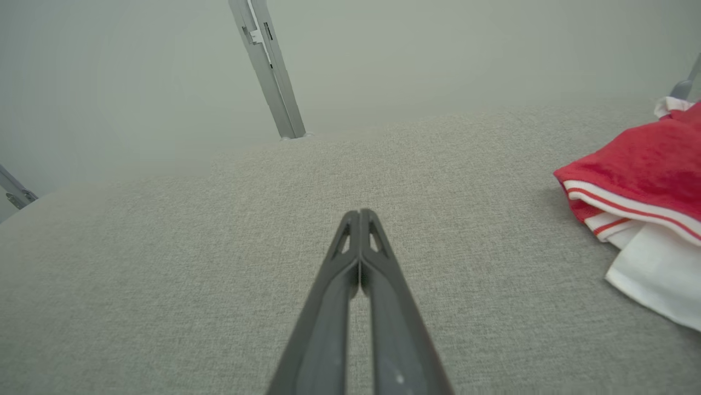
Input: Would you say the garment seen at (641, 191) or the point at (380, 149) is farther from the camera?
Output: the point at (380, 149)
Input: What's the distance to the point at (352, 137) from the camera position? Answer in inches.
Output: 14.5 inches
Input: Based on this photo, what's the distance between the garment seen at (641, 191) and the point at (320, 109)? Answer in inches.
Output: 24.5 inches
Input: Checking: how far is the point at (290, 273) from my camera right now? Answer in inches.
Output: 8.0 inches
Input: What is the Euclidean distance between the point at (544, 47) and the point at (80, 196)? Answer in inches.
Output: 36.6 inches
